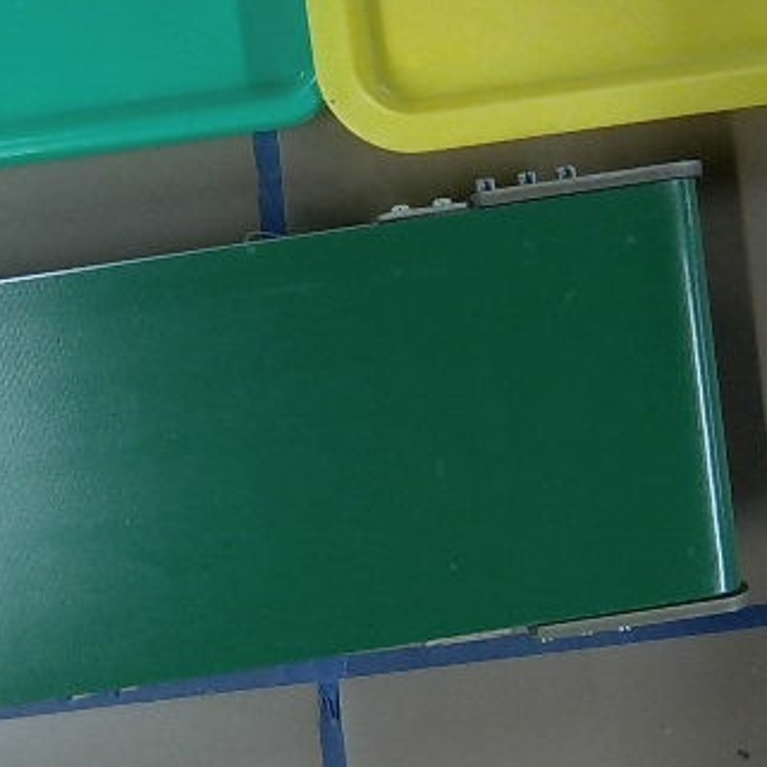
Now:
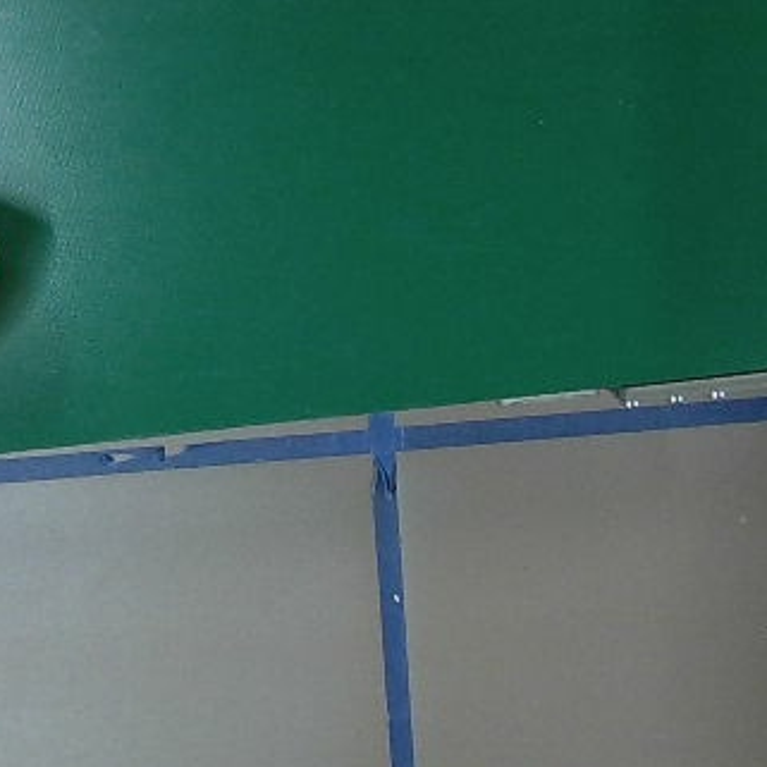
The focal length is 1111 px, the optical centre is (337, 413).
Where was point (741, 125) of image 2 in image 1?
[623, 394]
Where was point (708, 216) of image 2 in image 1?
[600, 473]
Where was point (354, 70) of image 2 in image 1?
[280, 358]
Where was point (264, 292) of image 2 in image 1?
[205, 554]
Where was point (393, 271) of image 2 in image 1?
[322, 531]
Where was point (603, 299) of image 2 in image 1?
[512, 549]
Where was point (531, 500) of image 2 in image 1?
[469, 721]
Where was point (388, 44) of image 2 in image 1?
[308, 335]
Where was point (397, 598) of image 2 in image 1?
out of view
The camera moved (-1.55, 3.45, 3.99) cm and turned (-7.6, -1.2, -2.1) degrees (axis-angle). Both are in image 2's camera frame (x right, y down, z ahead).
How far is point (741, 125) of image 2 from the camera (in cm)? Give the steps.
Same point in image 1: (623, 394)
Lens distortion: small
Without the rotation = (623, 394) rotated by (7.6, 1.2, 2.1) degrees = (654, 256)
Disparity in y = 256 - 125 = 131 px
Pixels from centre = 256 - 413 = -157 px
Depth = (focal length · move down - pixels from centre · move ahead) / disparity = (1111 · 3.45 - (-157) · 3.99) / 131 = (3832.95 - (-626.43)) / 131 = 4459.38 / 131 = 34.0 cm
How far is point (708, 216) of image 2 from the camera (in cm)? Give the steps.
Same point in image 1: (600, 473)
Lens distortion: small
Without the rotation = (600, 473) rotated by (7.6, 1.2, 2.1) degrees = (625, 335)
Disparity in y = 335 - 216 = 119 px
Pixels from centre = 335 - 413 = -78 px
Depth = (focal length · move down - pixels from centre · move ahead) / disparity = (1111 · 3.45 - (-78) · 3.99) / 119 = (3832.95 - (-311.22)) / 119 = 4144.17 / 119 = 34.8 cm
